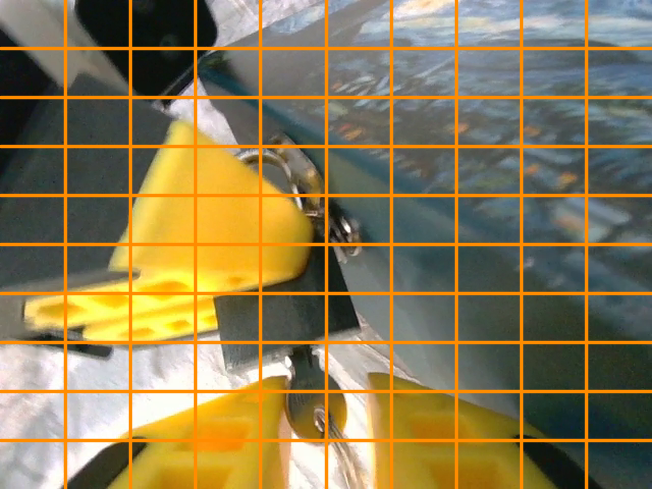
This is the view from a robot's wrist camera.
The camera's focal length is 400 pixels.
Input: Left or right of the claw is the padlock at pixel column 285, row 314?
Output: left
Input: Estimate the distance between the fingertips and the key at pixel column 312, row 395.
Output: 0.010 m
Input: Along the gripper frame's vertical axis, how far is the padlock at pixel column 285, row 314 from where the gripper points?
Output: 0.021 m up
